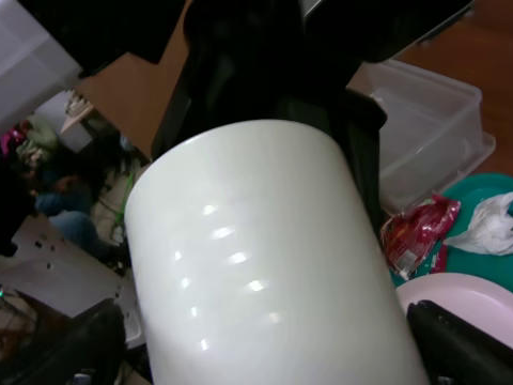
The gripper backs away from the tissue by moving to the left.
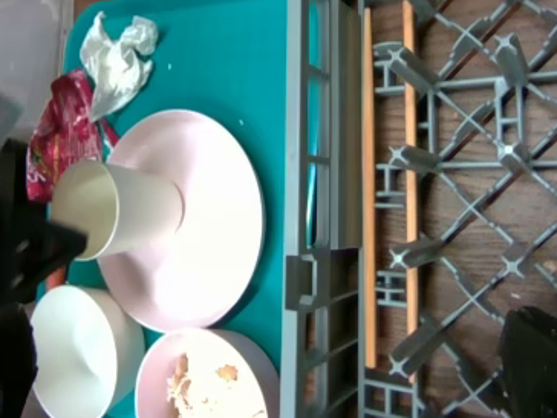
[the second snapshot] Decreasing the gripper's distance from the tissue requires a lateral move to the left.
